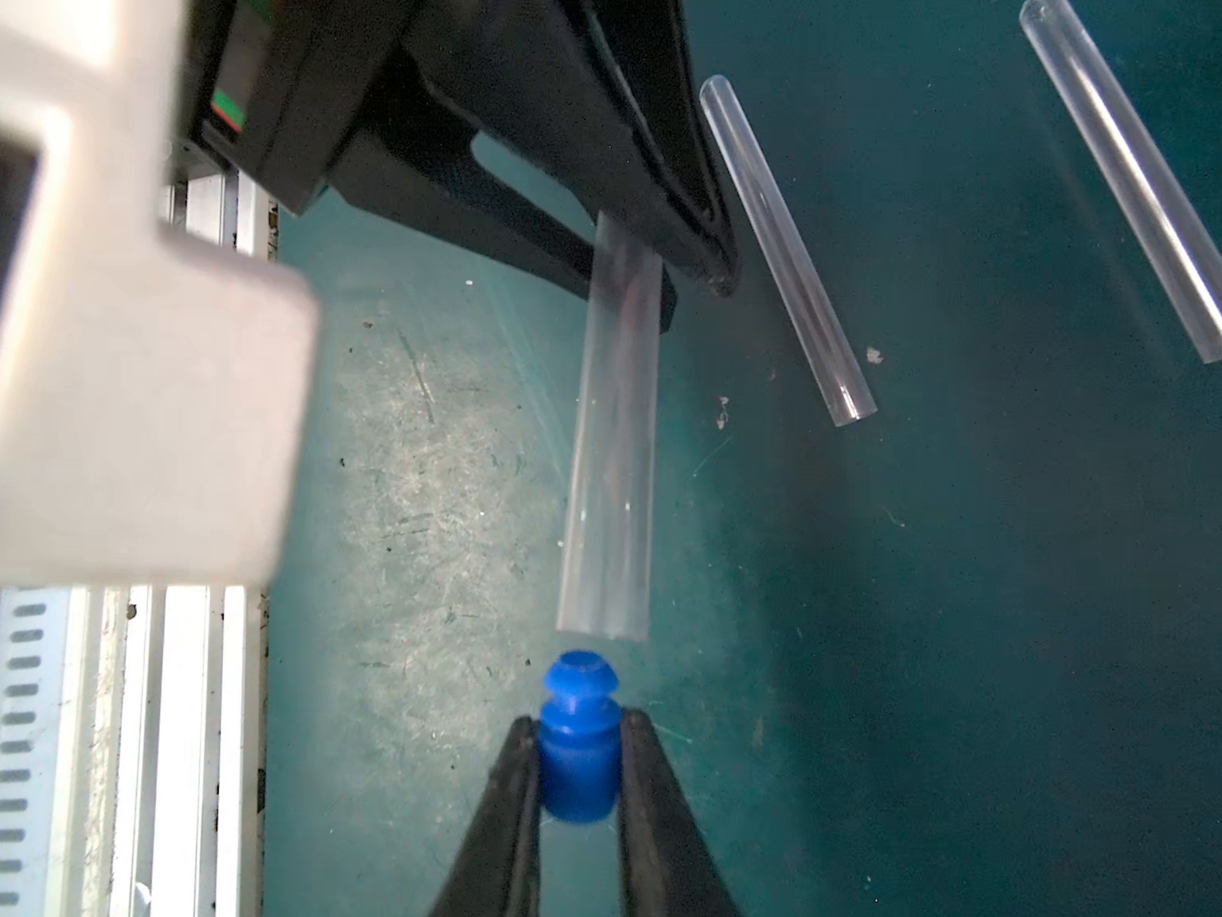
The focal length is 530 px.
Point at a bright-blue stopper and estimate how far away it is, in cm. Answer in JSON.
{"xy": [577, 745], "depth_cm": 8.5}
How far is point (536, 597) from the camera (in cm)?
21.4
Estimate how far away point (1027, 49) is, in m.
0.223
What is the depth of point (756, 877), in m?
0.185
